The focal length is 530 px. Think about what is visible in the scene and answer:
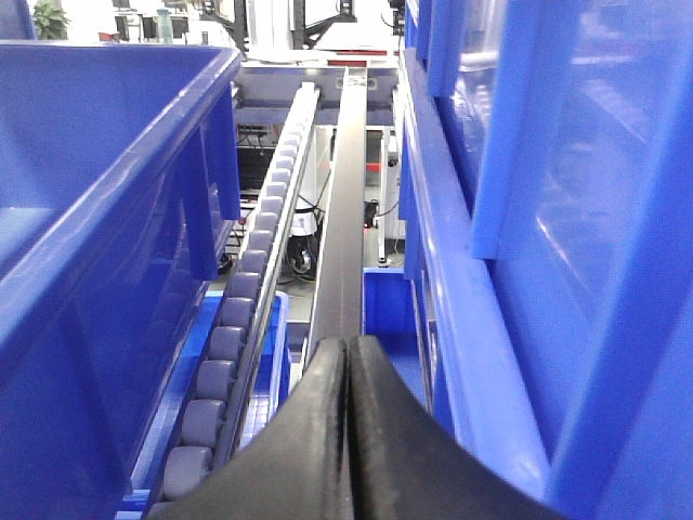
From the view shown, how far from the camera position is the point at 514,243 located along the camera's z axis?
17.7cm

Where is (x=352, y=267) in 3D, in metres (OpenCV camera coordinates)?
(0.004, 0.021, 0.461)

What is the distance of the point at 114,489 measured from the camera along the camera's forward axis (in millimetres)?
284

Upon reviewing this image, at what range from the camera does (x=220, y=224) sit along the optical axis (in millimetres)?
485

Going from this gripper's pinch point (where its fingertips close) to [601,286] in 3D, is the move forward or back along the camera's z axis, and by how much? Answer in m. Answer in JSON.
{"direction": "forward", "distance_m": 0.027}

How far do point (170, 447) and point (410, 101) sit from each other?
0.942 feet

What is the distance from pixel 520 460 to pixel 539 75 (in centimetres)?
10.7

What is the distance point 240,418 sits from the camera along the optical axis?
0.396 metres

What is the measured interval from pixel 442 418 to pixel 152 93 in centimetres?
38.7

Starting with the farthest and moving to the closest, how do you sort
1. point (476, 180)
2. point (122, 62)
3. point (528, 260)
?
point (122, 62), point (476, 180), point (528, 260)

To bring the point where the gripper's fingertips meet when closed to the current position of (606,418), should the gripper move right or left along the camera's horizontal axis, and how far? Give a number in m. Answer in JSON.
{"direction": "right", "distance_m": 0.055}

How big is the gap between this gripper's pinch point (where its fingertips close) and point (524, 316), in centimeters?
6.9

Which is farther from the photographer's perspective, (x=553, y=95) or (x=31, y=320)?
(x=31, y=320)

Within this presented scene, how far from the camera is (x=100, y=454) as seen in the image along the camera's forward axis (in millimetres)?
262

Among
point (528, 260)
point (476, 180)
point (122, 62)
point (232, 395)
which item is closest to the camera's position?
point (528, 260)

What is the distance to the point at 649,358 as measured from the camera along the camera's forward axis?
119mm

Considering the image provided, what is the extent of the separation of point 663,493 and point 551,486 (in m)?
0.020

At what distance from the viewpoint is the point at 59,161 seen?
1.714 ft

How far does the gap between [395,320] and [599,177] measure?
967 millimetres

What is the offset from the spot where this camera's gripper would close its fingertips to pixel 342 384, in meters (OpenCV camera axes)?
(-0.001, -0.004, -0.024)

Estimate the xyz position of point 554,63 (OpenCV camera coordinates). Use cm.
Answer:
(5.7, -5.0, 14.8)

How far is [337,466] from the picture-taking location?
0.072m

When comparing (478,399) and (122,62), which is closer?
(478,399)

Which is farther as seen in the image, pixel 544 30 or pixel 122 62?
pixel 122 62

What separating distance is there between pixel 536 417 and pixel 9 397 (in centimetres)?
16.3

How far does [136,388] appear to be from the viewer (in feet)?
1.018

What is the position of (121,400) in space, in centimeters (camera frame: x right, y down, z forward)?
(-12.0, 8.4, 28.5)
